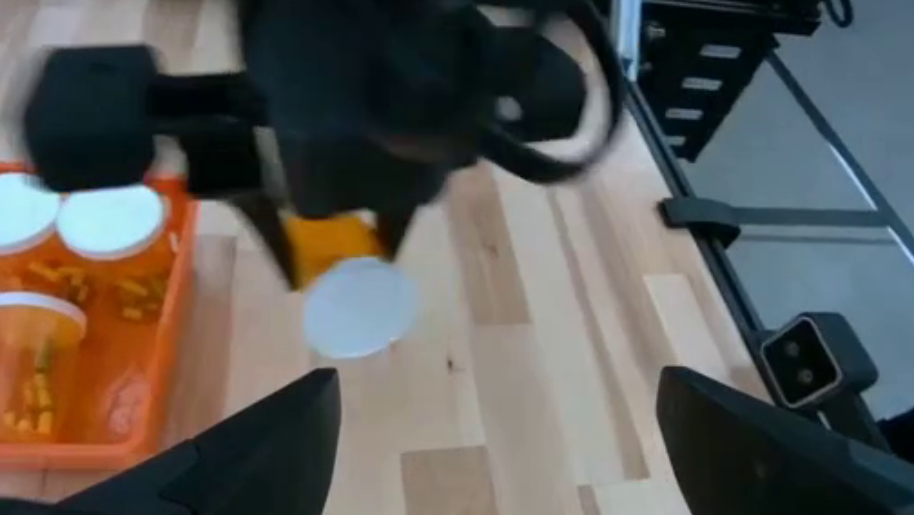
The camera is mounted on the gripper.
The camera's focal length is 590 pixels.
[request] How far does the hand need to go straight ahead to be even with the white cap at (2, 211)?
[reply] 6.4 inches forward.
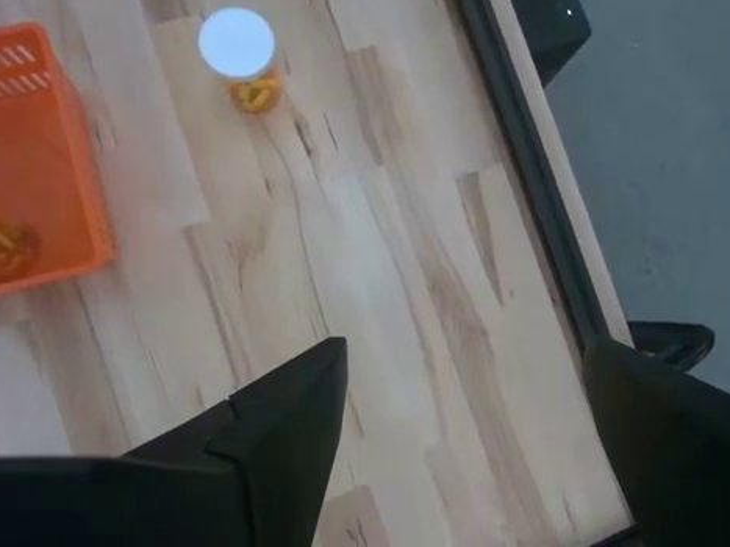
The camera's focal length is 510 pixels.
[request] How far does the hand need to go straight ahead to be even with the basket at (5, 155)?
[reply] 9.9 inches forward.
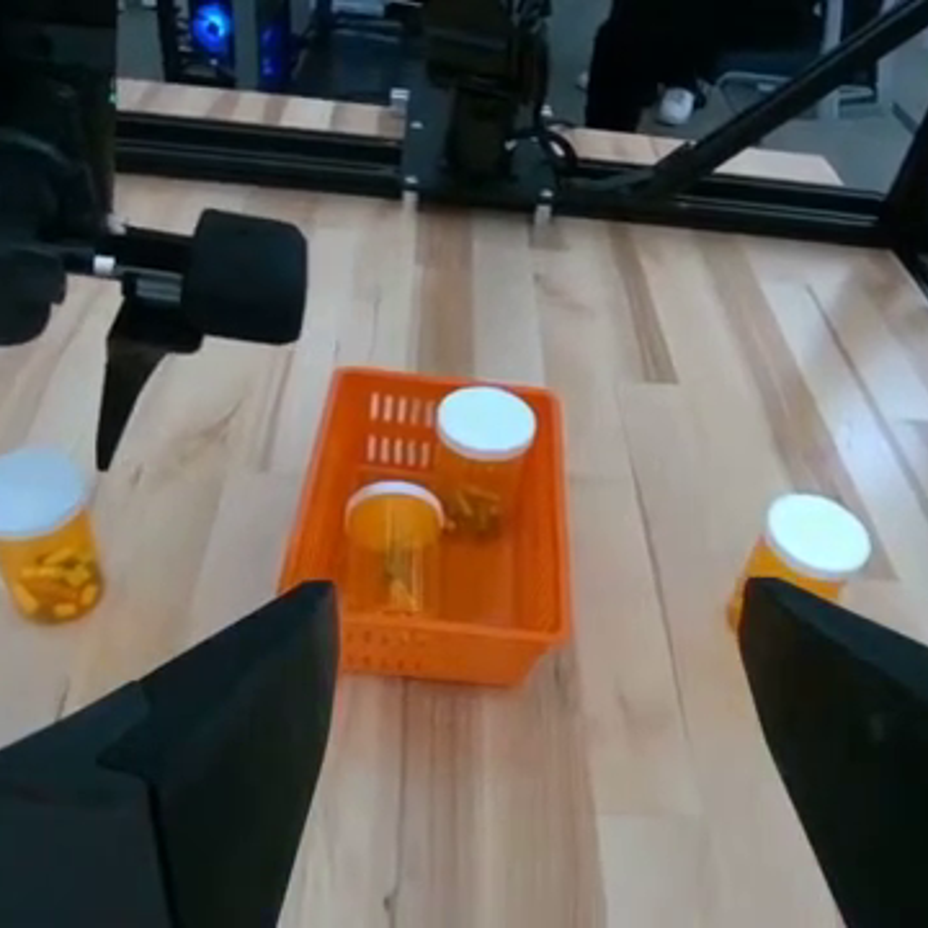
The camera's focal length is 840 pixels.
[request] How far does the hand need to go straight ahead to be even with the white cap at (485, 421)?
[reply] 10.7 inches forward.
